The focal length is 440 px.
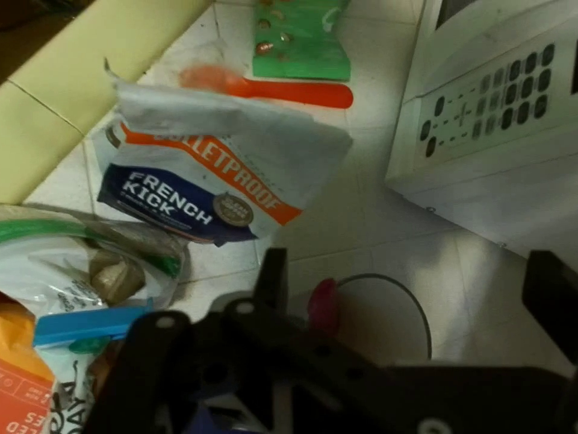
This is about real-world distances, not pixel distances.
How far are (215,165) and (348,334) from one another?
0.168 meters

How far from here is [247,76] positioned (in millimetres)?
367

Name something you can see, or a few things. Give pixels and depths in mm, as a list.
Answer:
- green packet (300,41): 371 mm

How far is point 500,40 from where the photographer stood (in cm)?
29.9

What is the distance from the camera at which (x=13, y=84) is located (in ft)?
0.976

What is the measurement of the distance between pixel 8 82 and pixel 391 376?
1.032 feet

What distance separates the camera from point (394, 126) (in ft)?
1.394

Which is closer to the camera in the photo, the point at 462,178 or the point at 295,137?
the point at 295,137

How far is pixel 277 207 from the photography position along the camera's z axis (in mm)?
223

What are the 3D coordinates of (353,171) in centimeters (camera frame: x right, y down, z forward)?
(5.9, -4.1, 39.9)

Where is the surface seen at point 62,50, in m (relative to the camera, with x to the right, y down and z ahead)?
(-0.152, -0.112, 0.310)

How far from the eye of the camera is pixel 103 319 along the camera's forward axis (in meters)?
0.242

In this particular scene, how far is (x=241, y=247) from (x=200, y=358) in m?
0.232

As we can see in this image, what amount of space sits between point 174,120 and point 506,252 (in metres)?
0.419

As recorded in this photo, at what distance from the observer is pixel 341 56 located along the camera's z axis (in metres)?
0.381

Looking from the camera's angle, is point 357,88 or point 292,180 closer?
point 292,180

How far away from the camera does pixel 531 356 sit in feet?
1.567

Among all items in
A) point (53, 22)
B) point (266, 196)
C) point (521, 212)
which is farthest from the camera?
point (53, 22)
